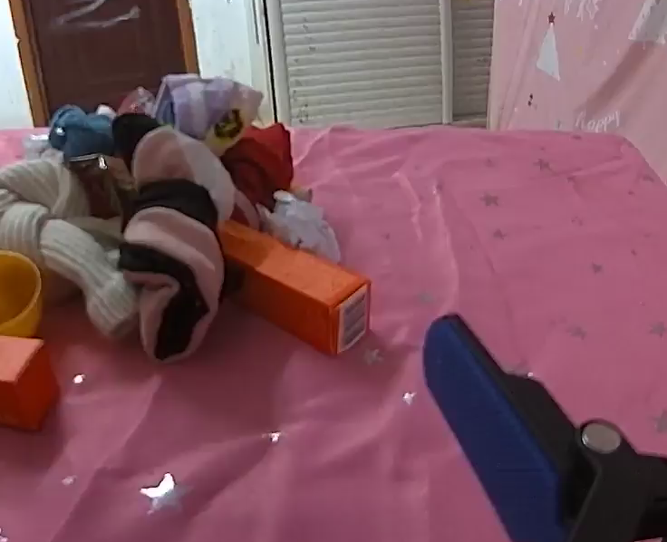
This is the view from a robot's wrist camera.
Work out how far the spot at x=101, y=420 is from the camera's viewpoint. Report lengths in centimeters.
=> I'd say 17.3 cm.
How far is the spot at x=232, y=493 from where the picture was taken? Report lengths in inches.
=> It's 6.0 in away.
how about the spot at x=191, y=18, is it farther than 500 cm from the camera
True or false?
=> false
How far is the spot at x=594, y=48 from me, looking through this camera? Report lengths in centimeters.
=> About 124.8 cm.
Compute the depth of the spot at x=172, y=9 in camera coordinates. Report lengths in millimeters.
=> Estimated at 2426 mm.
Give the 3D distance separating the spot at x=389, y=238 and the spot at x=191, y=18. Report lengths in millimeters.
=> They're about 2533 mm apart.
